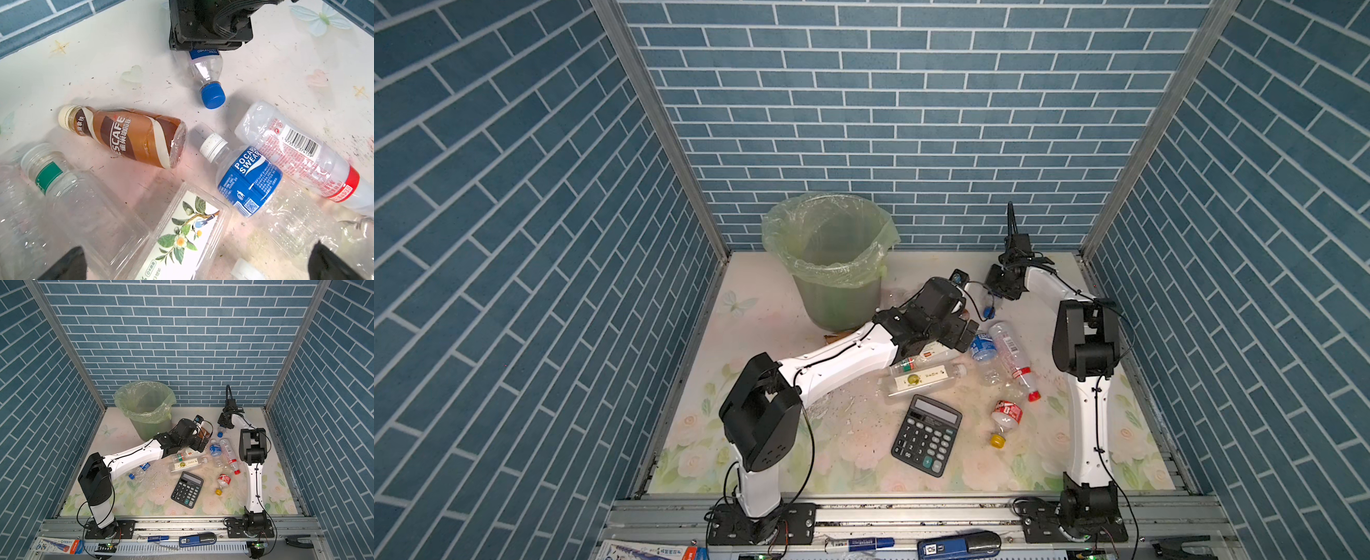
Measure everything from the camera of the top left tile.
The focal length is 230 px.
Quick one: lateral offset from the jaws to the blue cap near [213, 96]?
Right by 2.7 centimeters
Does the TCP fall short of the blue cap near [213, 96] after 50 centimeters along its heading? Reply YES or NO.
NO
